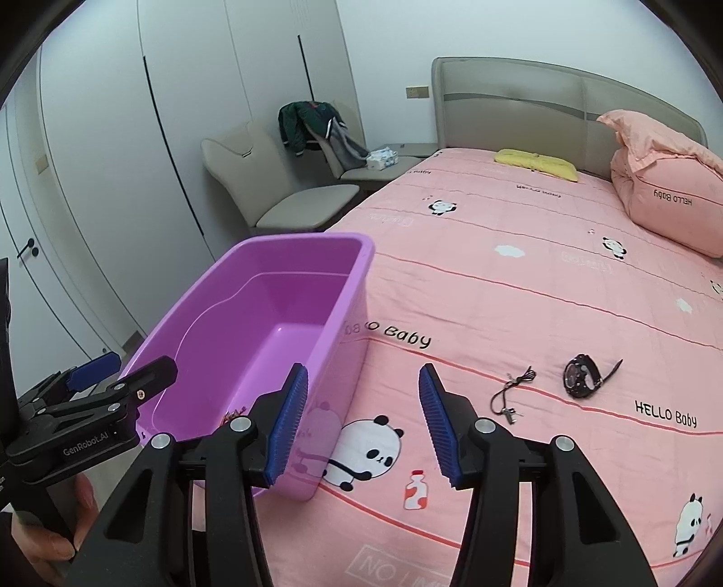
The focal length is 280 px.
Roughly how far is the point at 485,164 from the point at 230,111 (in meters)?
1.32

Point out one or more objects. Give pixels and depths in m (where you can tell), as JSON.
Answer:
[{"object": "grey headboard", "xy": [519, 104], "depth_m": 1.040}, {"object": "yellow cloth", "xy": [537, 162], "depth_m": 1.085}, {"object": "thin black cord necklace", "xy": [510, 414]}, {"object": "pink bedspread", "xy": [519, 289], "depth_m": 0.514}, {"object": "folded pink duvet", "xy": [669, 180]}, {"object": "black watch", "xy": [580, 375], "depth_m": 0.307}]

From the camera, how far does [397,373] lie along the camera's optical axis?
0.41 meters

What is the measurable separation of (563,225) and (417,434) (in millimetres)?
782

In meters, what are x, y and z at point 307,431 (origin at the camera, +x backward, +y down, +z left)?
(-0.241, 0.117, 0.053)

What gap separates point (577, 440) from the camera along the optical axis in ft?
0.88

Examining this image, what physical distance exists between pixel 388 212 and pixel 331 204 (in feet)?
1.12

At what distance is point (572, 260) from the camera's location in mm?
553

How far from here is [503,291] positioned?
515 millimetres

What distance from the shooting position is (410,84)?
1463mm

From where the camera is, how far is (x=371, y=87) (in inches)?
63.39

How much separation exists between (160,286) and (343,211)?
0.90m

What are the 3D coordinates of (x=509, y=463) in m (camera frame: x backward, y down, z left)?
(-0.062, 0.044, -0.042)

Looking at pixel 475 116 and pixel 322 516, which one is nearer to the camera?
pixel 322 516

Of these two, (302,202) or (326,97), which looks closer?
(302,202)

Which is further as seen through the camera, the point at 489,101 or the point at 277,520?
the point at 489,101

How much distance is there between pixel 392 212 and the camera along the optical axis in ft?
2.77

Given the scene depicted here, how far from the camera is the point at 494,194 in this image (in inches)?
34.73
